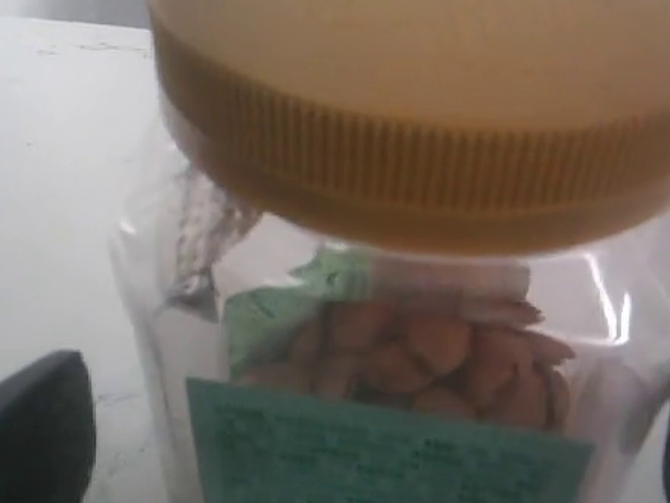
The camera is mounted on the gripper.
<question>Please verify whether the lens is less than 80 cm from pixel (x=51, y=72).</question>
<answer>yes</answer>
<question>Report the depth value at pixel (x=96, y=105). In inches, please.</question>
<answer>Around 15 in.</answer>
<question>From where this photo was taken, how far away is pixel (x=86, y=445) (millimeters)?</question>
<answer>Pixel (x=86, y=445) sits about 100 mm away.</answer>
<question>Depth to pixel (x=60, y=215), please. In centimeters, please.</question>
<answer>32 cm or so.</answer>
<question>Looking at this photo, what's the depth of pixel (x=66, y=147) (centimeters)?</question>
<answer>36 cm or so.</answer>
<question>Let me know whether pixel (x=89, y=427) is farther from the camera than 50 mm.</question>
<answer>yes</answer>
